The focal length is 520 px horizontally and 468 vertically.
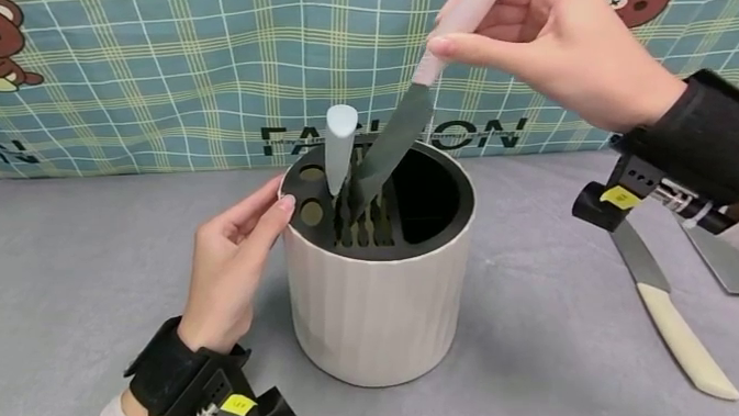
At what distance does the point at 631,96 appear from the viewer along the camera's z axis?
26.2cm

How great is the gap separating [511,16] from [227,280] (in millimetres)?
250

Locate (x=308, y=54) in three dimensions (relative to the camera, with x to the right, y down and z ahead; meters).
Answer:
(-0.067, -0.183, 0.542)

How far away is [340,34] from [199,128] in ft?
0.780

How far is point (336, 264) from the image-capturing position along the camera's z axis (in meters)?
0.348

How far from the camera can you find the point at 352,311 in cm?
38.5

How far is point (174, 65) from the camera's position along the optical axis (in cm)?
52.4

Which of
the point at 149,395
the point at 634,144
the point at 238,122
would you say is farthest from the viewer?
the point at 238,122

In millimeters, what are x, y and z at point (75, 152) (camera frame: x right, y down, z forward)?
(-386, -80, 636)

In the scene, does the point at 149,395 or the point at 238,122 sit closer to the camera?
the point at 149,395

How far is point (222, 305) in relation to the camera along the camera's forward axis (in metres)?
0.335

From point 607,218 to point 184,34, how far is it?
0.417 m

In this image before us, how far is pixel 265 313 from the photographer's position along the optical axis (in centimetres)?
53.7

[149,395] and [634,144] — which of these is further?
[149,395]

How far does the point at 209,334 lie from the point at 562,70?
27.0 centimetres

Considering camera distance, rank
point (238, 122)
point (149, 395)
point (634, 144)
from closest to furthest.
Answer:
point (634, 144) → point (149, 395) → point (238, 122)

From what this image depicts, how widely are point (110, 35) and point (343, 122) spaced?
1.116ft

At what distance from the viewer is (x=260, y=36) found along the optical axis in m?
0.521

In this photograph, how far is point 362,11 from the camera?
0.497 meters

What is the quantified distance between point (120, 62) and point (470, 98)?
39.8 cm

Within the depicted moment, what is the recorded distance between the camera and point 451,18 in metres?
0.287

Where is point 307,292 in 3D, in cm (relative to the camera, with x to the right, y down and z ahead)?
(-4.9, 7.2, 40.3)
